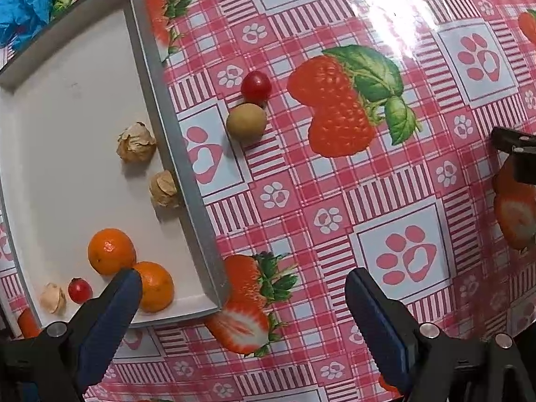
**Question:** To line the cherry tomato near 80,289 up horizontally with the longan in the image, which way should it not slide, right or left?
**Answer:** left

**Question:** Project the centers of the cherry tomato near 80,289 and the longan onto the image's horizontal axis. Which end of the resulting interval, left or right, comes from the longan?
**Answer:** right

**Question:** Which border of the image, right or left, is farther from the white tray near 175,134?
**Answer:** right

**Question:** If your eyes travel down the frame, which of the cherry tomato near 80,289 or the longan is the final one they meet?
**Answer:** the cherry tomato

